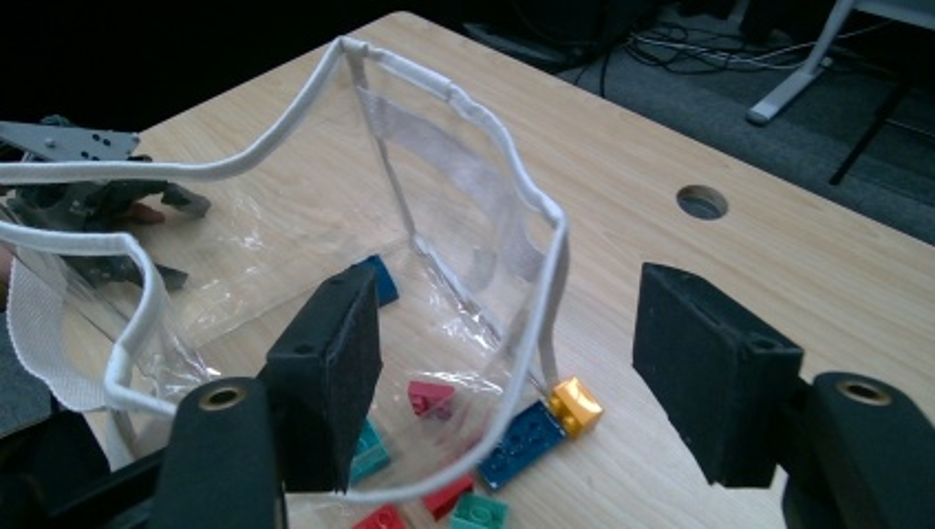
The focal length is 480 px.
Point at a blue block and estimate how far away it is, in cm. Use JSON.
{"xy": [534, 435], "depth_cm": 32.8}
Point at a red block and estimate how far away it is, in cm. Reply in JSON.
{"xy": [439, 508], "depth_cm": 28.8}
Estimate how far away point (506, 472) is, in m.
0.314
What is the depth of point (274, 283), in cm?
42.8
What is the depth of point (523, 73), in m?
0.626
